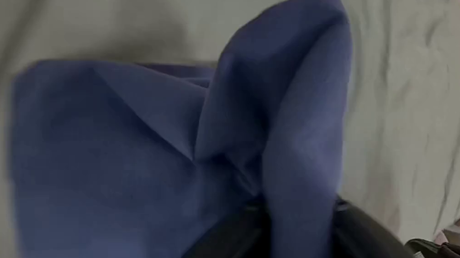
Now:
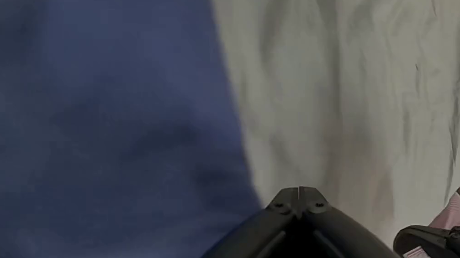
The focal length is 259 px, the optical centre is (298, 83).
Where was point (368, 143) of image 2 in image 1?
[390, 185]
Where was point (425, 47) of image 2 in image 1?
[436, 120]
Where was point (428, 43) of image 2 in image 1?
[439, 117]
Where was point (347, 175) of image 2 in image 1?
[376, 203]
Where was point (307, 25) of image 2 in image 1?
[369, 108]
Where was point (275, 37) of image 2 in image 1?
[352, 115]
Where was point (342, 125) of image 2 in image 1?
[378, 172]
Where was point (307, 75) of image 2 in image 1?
[365, 140]
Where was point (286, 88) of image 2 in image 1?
[353, 147]
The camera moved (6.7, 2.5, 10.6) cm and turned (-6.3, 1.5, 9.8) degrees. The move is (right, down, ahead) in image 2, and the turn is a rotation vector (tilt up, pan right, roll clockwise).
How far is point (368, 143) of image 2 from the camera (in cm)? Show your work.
In image 1: (390, 185)
Lens distortion: too large to triangulate
Estimated depth ≈ 20.3 cm
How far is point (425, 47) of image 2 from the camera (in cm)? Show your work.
In image 1: (436, 120)
Lens distortion: too large to triangulate
Estimated depth ≈ 29.8 cm
